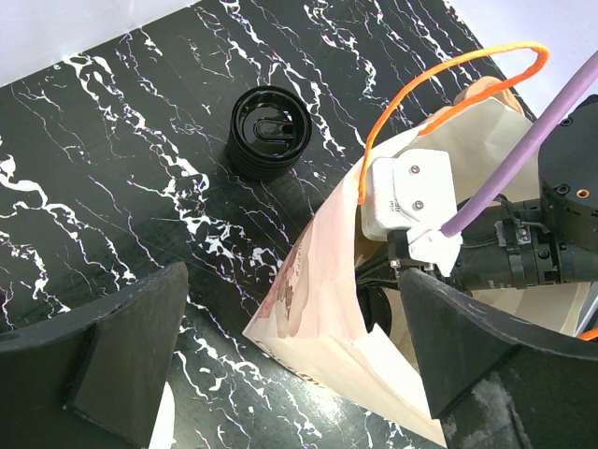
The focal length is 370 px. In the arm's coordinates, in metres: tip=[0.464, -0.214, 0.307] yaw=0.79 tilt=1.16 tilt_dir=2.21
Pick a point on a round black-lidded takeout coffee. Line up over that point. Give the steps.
Round black-lidded takeout coffee: pixel (271, 122)
Spot straight below the gripper: (214, 309)
Error right in the picture ≈ 0.042 m
Error up in the picture ≈ 0.206 m
Picture right, in the arm's axes = (cos(yaw), sin(yaw)) = (cos(0.79), sin(0.79)) = (0.704, 0.710)
Picture up, in the arm's axes = (-sin(yaw), cos(yaw)) = (-0.710, 0.704)
Move = error right · picture right + error up · picture up = 0.042 · (0.704, 0.710) + 0.206 · (-0.710, 0.704) = (-0.117, 0.175) m
Goal = tip + move = (0.464, -0.214) + (-0.117, 0.175) = (0.347, -0.039) m
Distance to move = √((-0.117)² + 0.175²) = 0.211 m
Lined up before moving (within 0.02 m)? 0.211 ≥ 0.02, so no
